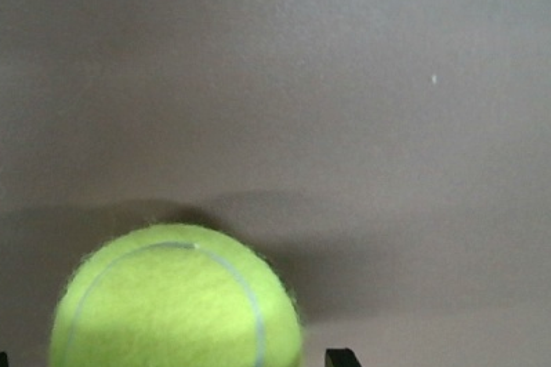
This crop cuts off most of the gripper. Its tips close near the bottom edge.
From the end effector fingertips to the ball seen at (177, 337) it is 4.5 cm.
